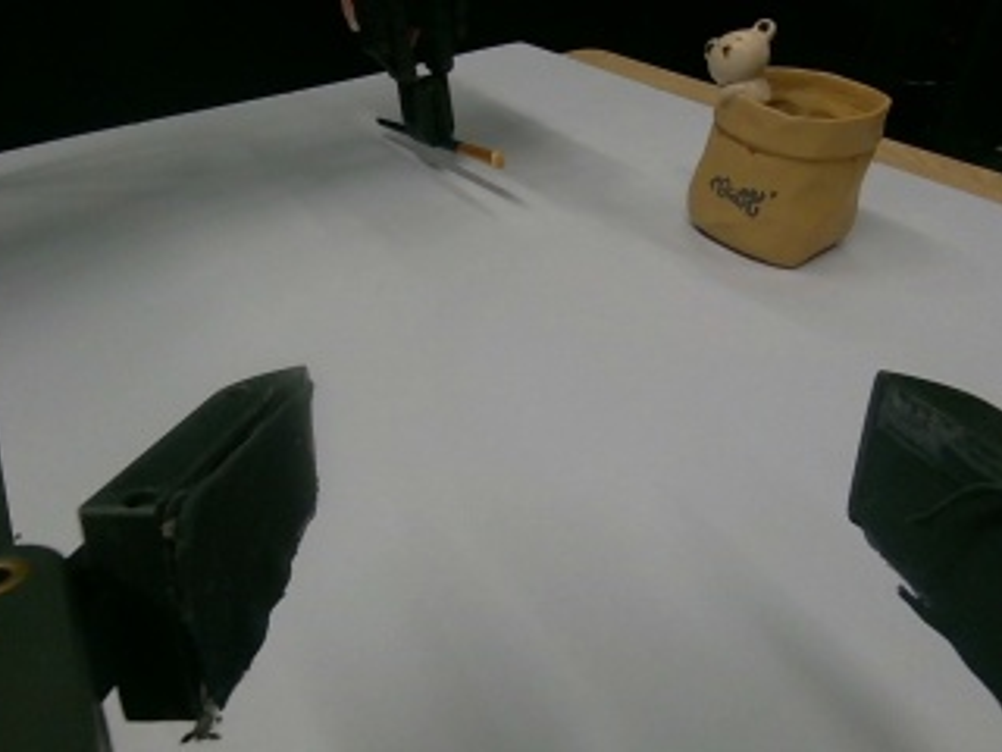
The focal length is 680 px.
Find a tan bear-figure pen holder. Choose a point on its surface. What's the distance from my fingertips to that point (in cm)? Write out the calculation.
Where the fingertips would meet: at (569, 415), depth ≈ 11.2 cm
Tan bear-figure pen holder: at (790, 148), depth ≈ 31.0 cm
Ahead = object depth - fingertip depth = 31.0 - 11.2 = 19.8 cm
Right of the fingertips ≈ 11.7 cm
Down from the fingertips ≈ -11.0 cm
Distance = √(ahead² + right² + down²) = √(19.8² + 11.7² + (-11.0)²) = 25.5 cm
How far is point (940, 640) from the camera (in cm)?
19.2
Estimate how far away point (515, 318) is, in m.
0.320
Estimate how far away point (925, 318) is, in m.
0.311
